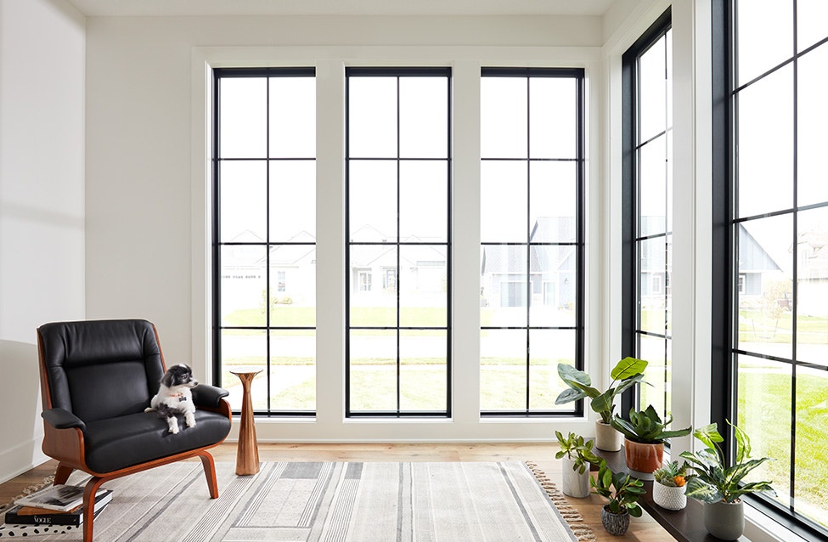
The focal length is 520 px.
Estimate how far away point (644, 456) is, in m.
2.494
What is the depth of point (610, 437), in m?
2.830
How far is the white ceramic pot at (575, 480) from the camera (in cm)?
279.1
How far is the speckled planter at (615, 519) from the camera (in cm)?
238.5
